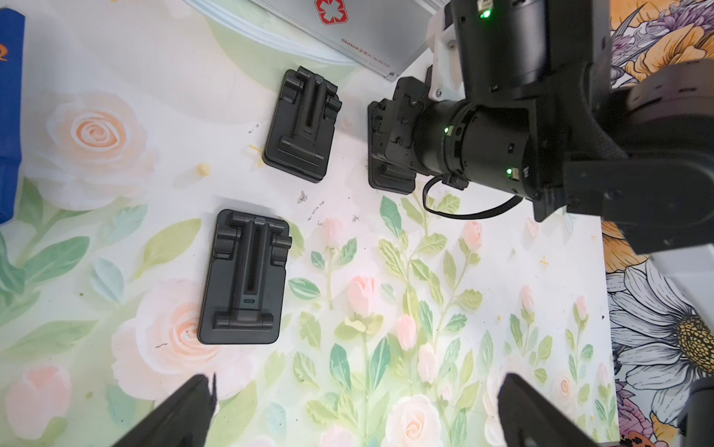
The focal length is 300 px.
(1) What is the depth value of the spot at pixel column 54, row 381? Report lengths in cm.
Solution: The spot at pixel column 54, row 381 sits about 21.5 cm away.
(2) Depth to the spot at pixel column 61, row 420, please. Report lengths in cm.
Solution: Approximately 21.4 cm.
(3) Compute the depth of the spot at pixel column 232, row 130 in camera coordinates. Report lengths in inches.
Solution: The spot at pixel column 232, row 130 sits about 12.3 in away.
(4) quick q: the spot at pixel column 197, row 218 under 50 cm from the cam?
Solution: Yes
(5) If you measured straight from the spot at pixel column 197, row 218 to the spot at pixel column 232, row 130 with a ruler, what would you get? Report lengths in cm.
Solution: Somewhere around 9.4 cm.
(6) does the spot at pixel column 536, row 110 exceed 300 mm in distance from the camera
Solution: No
